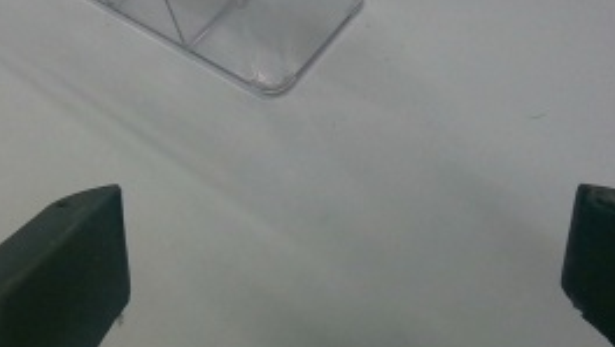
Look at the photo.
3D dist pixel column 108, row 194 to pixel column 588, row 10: 18cm
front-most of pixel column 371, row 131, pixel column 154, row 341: pixel column 154, row 341
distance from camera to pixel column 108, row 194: 9cm
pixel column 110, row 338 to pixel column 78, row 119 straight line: 8cm
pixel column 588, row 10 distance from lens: 19cm
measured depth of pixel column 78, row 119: 18cm
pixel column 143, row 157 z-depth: 17cm
